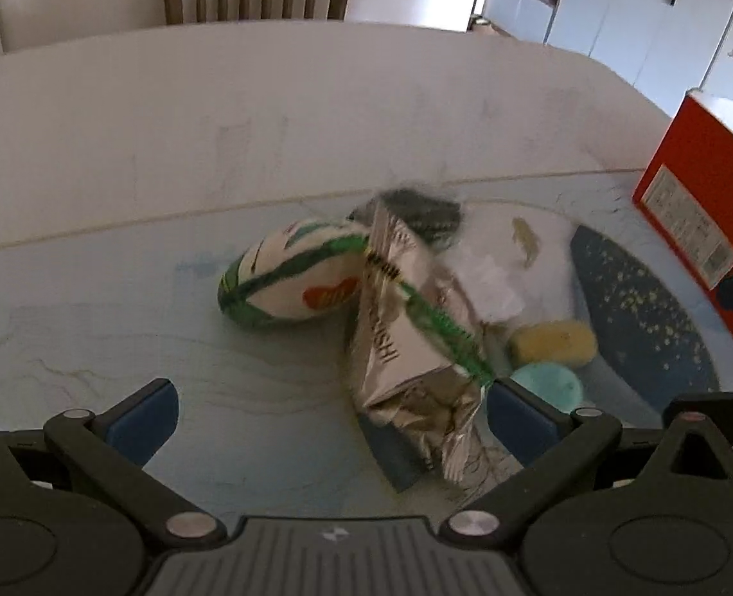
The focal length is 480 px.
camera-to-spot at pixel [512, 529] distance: 6.1 centimeters
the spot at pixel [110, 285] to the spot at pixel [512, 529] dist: 22.6 centimeters
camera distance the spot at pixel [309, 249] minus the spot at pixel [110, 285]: -3.9 centimeters
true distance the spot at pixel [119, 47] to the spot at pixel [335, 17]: 81.5 centimeters
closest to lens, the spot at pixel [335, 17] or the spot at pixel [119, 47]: the spot at pixel [119, 47]
